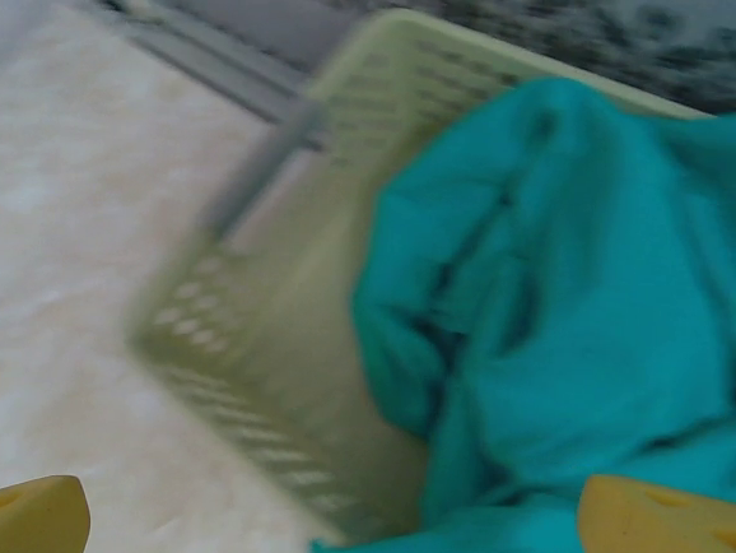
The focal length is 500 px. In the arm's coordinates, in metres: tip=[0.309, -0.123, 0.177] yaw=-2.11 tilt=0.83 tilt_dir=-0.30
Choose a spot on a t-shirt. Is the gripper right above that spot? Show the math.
T-shirt: pixel (559, 319)
Spot straight below the gripper: (415, 496)
Gap right in the picture: about 0.059 m
Gap up in the picture: about 0.057 m
Picture right, in the arm's axes = (cos(yaw), sin(yaw)) = (cos(-2.11), sin(-2.11)) = (-0.513, -0.858)
Picture up, in the arm's axes = (-sin(yaw), cos(yaw)) = (0.858, -0.513)
Move = gap right * picture right + gap up * picture up = 0.059 * (-0.513, -0.858) + 0.057 * (0.858, -0.513) = (0.019, -0.080) m
Target = tip + move = (0.309, -0.123) + (0.019, -0.080) = (0.328, -0.203) m
Distance to move = sqrt(0.019^2 + (-0.080)^2) = 0.082 m
Lined up (within 0.02 m)? 0.082 >= 0.02, so no
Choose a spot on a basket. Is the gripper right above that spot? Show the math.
Basket: pixel (266, 344)
Spot straight below the gripper: (415, 496)
Gap right in the picture: about -0.079 m
Gap up in the picture: about 0.082 m
Picture right, in the arm's axes = (cos(yaw), sin(yaw)) = (cos(-2.11), sin(-2.11)) = (-0.513, -0.858)
Picture up, in the arm's axes = (-sin(yaw), cos(yaw)) = (0.858, -0.513)
Move = gap right * picture right + gap up * picture up = -0.079 * (-0.513, -0.858) + 0.082 * (0.858, -0.513) = (0.111, 0.026) m
Target = tip + move = (0.309, -0.123) + (0.111, 0.026) = (0.420, -0.097) m
Distance to move = sqrt(0.111^2 + 0.026^2) = 0.114 m
Lined up (within 0.02 m)? 0.114 >= 0.02, so no
